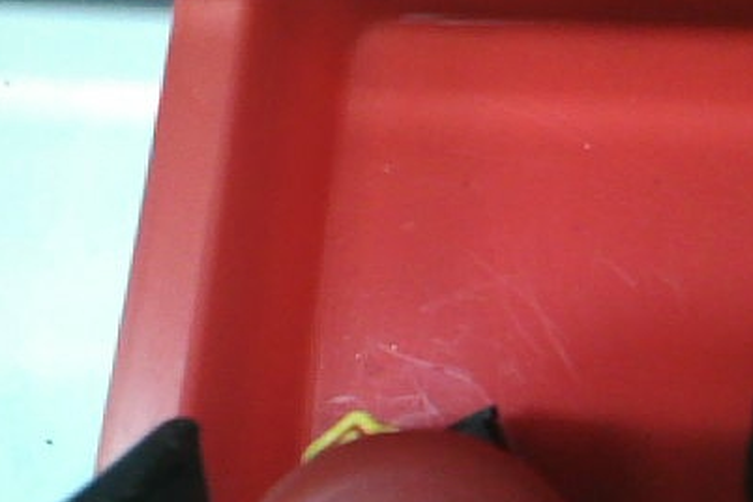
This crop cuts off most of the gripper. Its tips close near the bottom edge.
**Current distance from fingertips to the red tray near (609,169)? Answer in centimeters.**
7.6cm, roughly.

